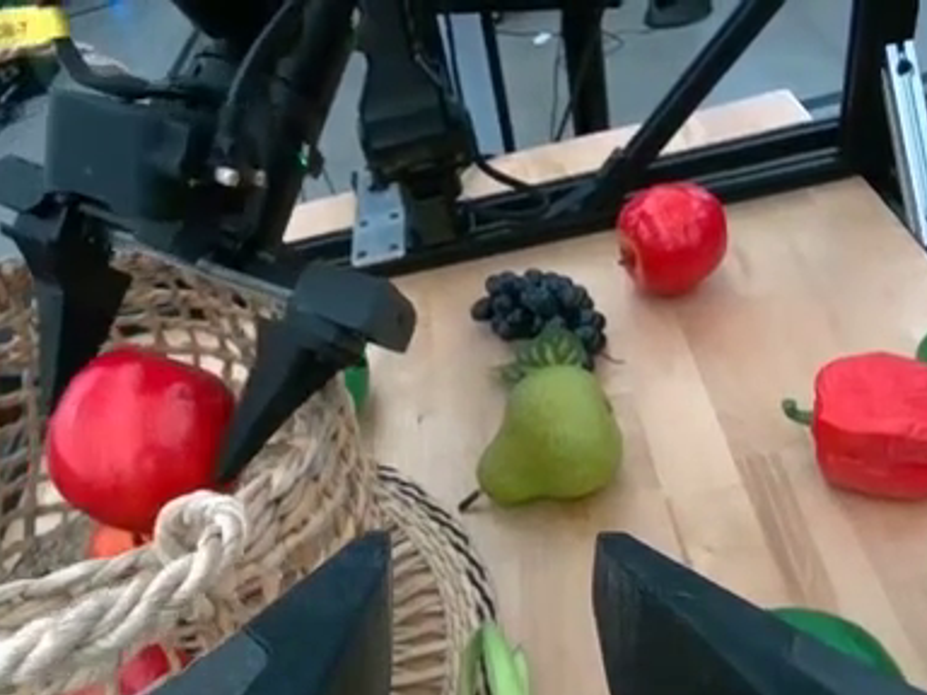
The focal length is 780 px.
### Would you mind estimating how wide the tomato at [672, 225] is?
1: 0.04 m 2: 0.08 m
2: 0.08 m

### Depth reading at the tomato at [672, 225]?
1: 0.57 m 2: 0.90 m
1: 0.57 m

